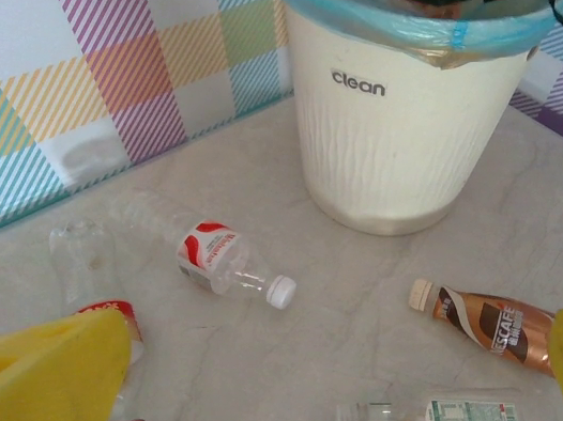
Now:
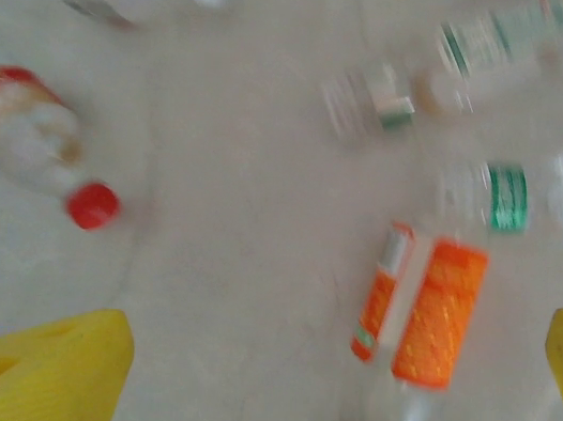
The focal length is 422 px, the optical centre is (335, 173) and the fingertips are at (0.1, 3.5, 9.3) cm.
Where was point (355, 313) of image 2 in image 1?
out of view
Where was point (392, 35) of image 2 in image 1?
[394, 375]
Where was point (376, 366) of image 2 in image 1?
out of view
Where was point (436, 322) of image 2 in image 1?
out of view
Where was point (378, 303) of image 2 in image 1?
out of view
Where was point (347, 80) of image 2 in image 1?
[356, 409]
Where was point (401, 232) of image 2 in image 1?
out of view
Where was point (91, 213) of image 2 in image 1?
out of view
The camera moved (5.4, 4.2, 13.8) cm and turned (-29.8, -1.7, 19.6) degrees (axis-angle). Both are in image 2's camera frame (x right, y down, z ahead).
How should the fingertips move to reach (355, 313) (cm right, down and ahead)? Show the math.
Same point in image 1: out of view, so can't triangulate
Depth ~ 27.4 cm
Right of the camera = (x - centre x) * depth / focal length = (355 - 335) * 27.4 / 422 = 1.3 cm
Down from the camera = (y - centre y) * depth / focal length = (313 - 173) * 27.4 / 422 = 9.1 cm
From the fingertips = (right, down, depth) - fingertips = (1.3, 9.1, 27.4) - (0.1, 3.5, 9.3) = (1.2, 5.6, 18.1) cm
Between the fingers? no
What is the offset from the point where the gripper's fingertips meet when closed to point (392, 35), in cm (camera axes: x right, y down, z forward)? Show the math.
Same point in image 1: (394, 375)
Lens distortion: small
With the camera's turn undone = (394, 375) rotated by (29.8, 1.7, -19.6) degrees = (425, 116)
Parallax in y = 116 - 35 = 81 px
Pixels from centre = 116 - 173 = -57 px
Depth = (focal length * move down - pixels from centre * move ahead) / parallax = (422 * 4.2 - (-57) * 13.8) / 81 = (1772.4 - (-786.6)) / 81 = 2559 / 81 = 31.6 cm
Right of the camera = (x - centre x) * depth / focal length = (392 - 335) * 31.6 / 422 = 4.3 cm
Down from the camera = (y - centre y) * depth / focal length = (35 - 173) * 31.6 / 422 = -10.3 cm
From the fingertips = (right, down, depth) - fingertips = (4.3, -10.3, 31.6) - (0.1, 3.5, 9.3) = (4.2, -13.8, 22.3) cm
Between the fingers? no
